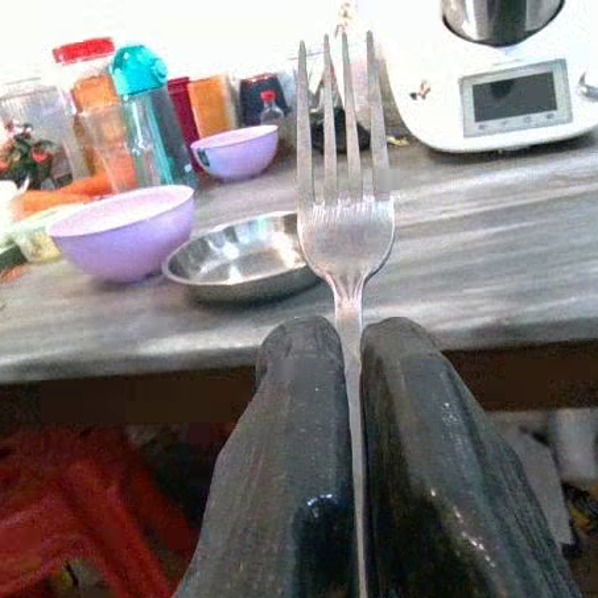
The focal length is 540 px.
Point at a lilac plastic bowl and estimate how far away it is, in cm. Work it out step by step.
Location: (119, 238)
Endpoints: (67, 257), (191, 216)
Size in pixels = √((191 − 67)² + (257 − 216)²) = 131 px
True size ≈ 11.4 cm
Depth = focal length × true size / size in pixels = 540 × 11.4 / 131 = 47.0 cm
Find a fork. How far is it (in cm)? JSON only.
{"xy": [345, 227], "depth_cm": 12.6}
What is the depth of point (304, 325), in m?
0.09
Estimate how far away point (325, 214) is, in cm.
12.8
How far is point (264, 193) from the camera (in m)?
0.71
